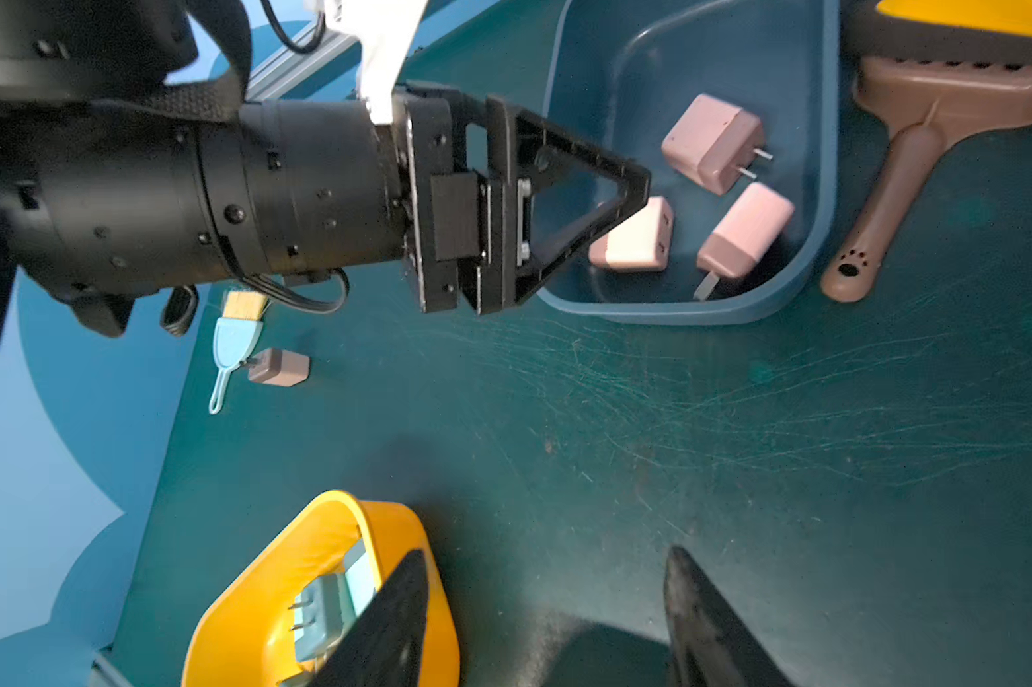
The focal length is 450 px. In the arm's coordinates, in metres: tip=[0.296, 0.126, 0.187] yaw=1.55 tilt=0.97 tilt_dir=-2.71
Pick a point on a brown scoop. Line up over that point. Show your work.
Brown scoop: at (917, 147)
Spot straight below the gripper: (719, 546)
Offset right in the picture ≈ 0.122 m
Offset up in the picture ≈ 0.177 m
Picture right, in the arm's axes = (cos(yaw), sin(yaw)) = (cos(1.55), sin(1.55)) = (0.021, 1.000)
Picture up, in the arm's axes = (-sin(yaw), cos(yaw)) = (-1.000, 0.021)
Move = offset right × picture right + offset up × picture up = 0.122 × (0.021, 1.000) + 0.177 × (-1.000, 0.021) = (-0.174, 0.126) m
New position = tip + move = (0.296, 0.126) + (-0.174, 0.126) = (0.122, 0.252) m
Length of the move = √((-0.174)² + 0.126²) = 0.215 m
Lined up before the move (within 0.02 m)? 0.215 ≥ 0.02, so no
